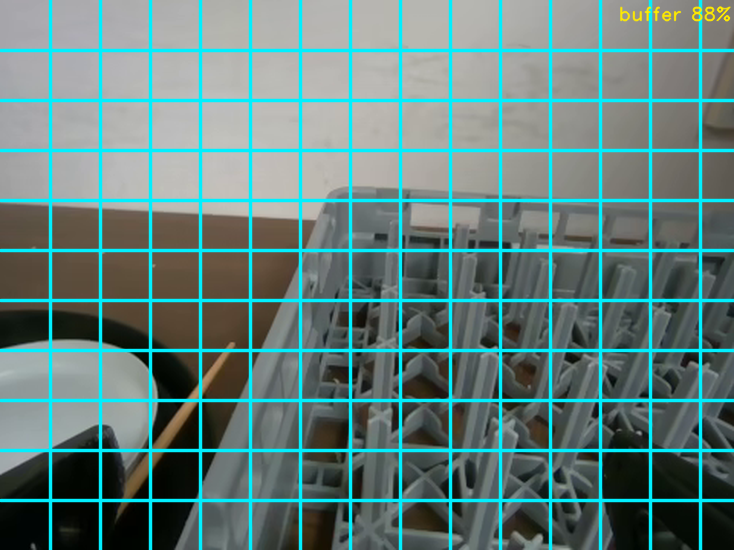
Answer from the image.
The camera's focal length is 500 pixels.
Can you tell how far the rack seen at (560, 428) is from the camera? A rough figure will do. Approx. 28cm
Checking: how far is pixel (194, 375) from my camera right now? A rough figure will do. Approx. 37cm
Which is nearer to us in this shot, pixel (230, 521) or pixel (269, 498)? Pixel (230, 521)
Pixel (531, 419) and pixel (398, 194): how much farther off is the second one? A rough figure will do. Approx. 11cm
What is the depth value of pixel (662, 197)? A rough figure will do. Approx. 59cm
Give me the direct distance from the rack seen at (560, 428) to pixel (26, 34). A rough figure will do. Approx. 66cm
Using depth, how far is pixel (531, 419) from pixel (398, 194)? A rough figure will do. Approx. 22cm
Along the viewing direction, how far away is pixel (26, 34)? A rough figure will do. Approx. 54cm
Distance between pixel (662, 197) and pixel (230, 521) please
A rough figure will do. Approx. 60cm
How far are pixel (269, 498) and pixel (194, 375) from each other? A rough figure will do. Approx. 17cm
